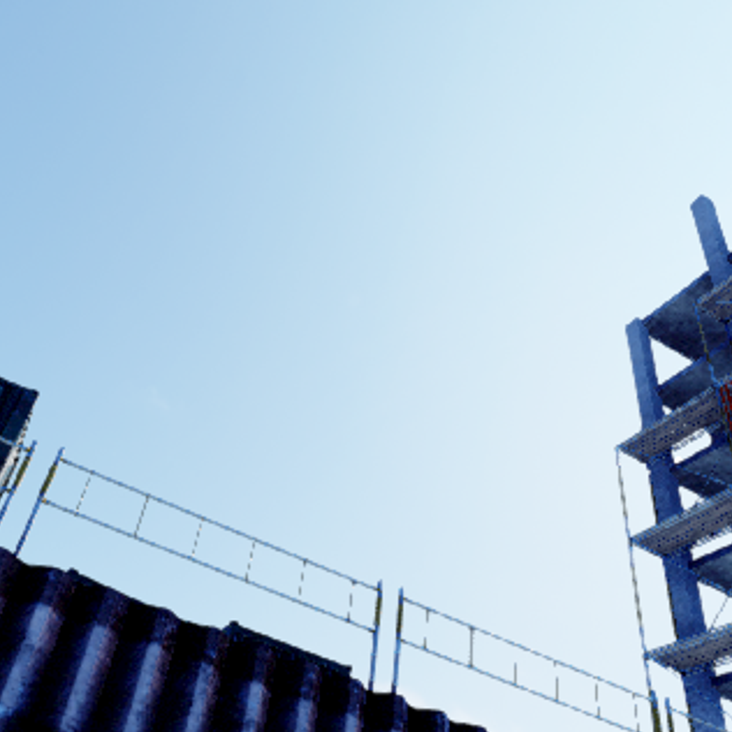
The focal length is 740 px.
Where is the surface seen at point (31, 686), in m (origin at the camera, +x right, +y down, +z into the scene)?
(-2.65, 2.55, 5.29)

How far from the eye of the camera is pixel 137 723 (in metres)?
5.50

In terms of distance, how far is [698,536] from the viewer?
24848 millimetres

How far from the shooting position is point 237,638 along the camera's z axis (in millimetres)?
12109

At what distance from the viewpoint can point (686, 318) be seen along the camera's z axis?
33828mm

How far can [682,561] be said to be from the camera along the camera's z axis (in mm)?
25765

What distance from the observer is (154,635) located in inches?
237

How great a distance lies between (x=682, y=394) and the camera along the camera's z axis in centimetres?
3133

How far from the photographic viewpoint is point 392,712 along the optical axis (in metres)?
6.89

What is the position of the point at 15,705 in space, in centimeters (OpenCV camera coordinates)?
(-269, 261, 509)

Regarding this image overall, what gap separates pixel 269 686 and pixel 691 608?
71.5 ft

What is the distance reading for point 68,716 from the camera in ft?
17.2

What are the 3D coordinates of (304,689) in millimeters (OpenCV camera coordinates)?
(-581, 3001, 6506)
